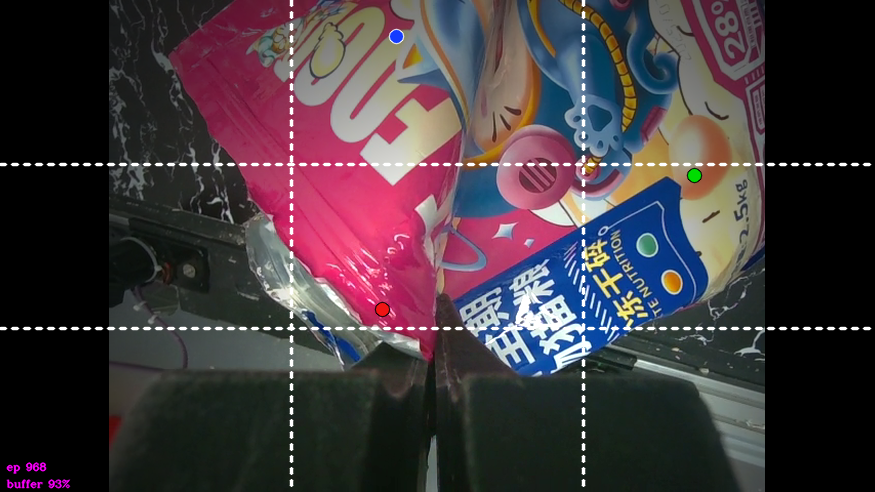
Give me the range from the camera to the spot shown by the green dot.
The range from the camera to the spot shown by the green dot is 0.135 metres.
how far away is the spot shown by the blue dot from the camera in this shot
Relative to the camera, the spot shown by the blue dot sits at a depth of 0.099 metres.
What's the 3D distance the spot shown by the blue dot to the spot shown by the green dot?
The distance from the spot shown by the blue dot to the spot shown by the green dot is 0.107 metres.
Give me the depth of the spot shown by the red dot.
In this image, the depth of the spot shown by the red dot is roughly 0.085 metres.
